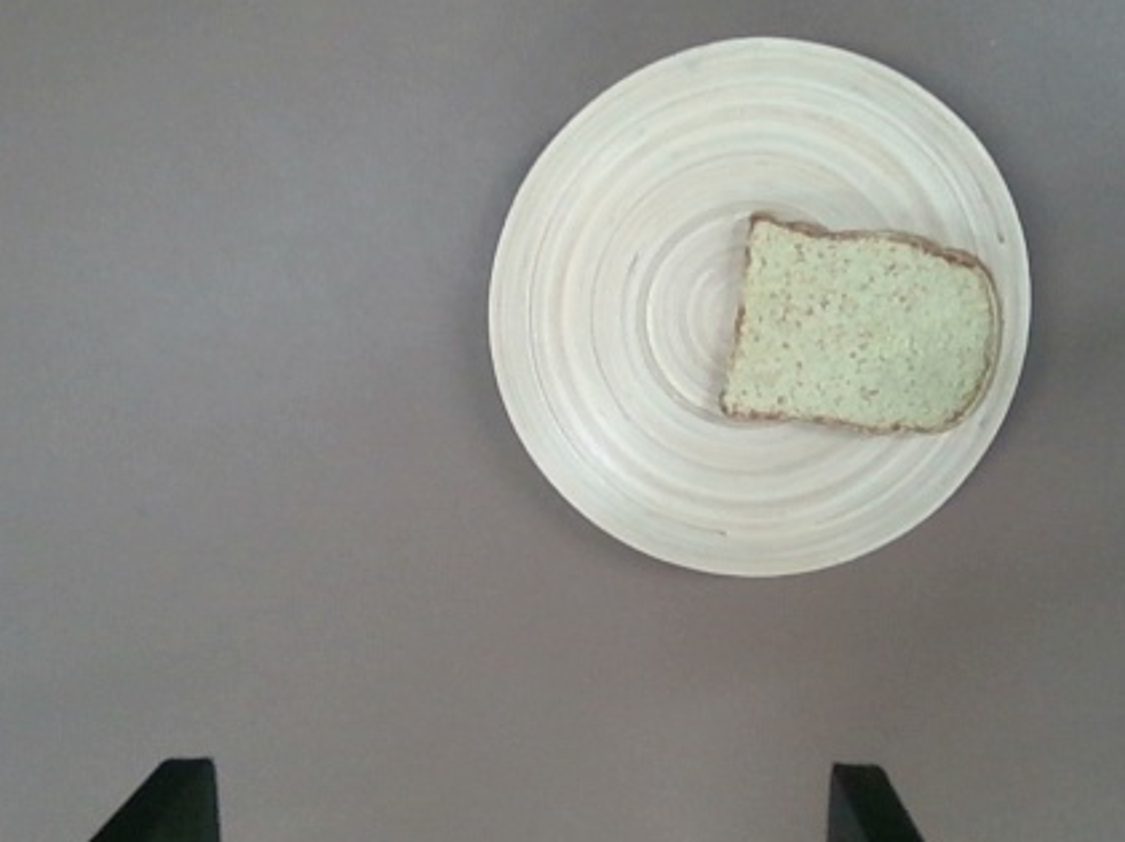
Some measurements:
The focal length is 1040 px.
Prompt: Teleop here, how wide is the toast @ (861, 330) so I can set the jaws (cm)?
Response: 14.6 cm

Prompt: I'm wondering how far the plate @ (607, 316) is from the toast @ (861, 330). (Unit: cm)
Response: 14.7 cm

